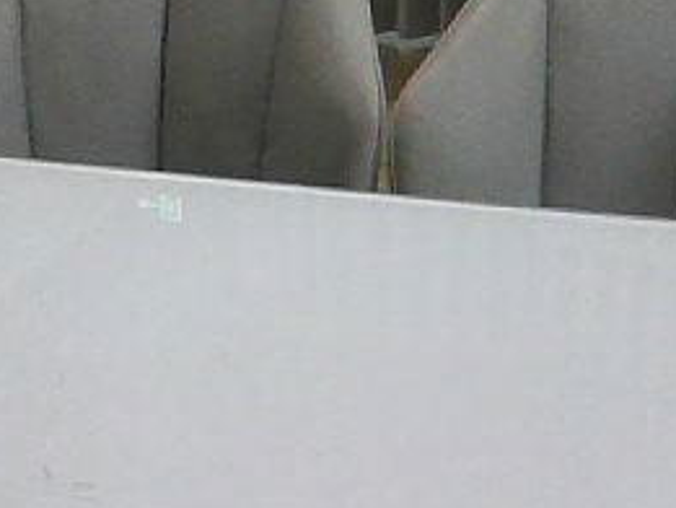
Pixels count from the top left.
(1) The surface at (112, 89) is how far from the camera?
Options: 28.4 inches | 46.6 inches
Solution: 46.6 inches
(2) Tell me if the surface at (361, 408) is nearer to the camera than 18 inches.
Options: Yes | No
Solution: No
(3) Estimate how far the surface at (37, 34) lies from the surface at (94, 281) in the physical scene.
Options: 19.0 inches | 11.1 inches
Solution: 19.0 inches
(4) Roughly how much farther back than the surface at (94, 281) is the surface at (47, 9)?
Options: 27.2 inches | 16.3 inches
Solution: 16.3 inches
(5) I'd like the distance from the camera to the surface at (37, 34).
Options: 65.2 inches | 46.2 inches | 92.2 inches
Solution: 46.2 inches
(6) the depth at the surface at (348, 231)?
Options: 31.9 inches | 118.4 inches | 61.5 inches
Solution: 31.9 inches
